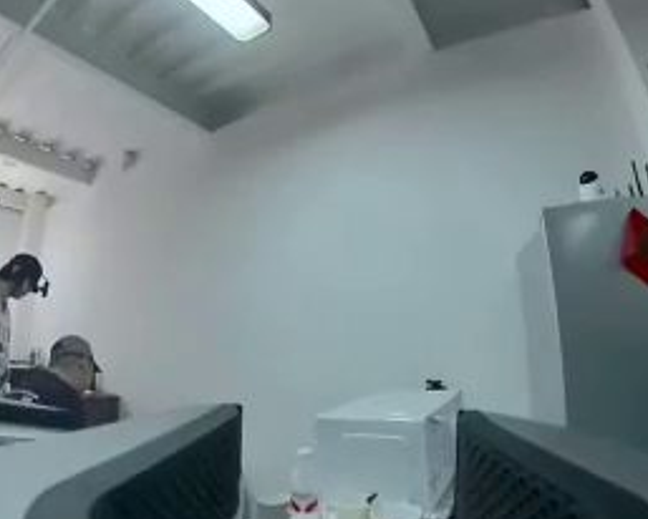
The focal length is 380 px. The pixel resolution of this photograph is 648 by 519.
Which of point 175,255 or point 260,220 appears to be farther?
point 175,255

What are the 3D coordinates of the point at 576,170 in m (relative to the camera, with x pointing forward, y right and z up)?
(1.370, 1.048, 0.361)

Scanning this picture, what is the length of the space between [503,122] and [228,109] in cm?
190.1

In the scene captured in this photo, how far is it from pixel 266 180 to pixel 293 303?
78.5 centimetres

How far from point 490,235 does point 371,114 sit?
0.917 metres

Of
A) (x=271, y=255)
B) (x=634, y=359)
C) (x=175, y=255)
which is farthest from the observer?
(x=175, y=255)

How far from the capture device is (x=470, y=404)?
1.456 metres

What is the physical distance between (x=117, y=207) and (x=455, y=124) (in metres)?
2.905

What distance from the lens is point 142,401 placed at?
2.534 metres

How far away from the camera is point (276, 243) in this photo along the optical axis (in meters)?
2.126

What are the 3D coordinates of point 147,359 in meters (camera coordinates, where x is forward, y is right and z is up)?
(2.573, -1.254, -0.718)

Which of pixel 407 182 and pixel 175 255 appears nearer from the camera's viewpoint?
pixel 407 182

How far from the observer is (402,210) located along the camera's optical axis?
1.763m

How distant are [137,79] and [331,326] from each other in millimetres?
1946

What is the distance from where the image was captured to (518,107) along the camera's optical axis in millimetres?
1540

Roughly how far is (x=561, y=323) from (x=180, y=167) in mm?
2699

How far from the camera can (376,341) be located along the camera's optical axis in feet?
5.644

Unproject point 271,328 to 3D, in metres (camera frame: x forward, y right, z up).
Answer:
(2.045, -0.286, -0.376)

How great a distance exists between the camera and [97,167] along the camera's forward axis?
3.582 meters

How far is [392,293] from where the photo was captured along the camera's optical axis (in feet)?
5.642

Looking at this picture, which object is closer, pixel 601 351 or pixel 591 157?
pixel 601 351

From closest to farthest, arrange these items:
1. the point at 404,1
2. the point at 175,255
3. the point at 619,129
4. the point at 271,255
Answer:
the point at 619,129 → the point at 404,1 → the point at 271,255 → the point at 175,255

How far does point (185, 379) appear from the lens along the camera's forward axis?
2.339 m
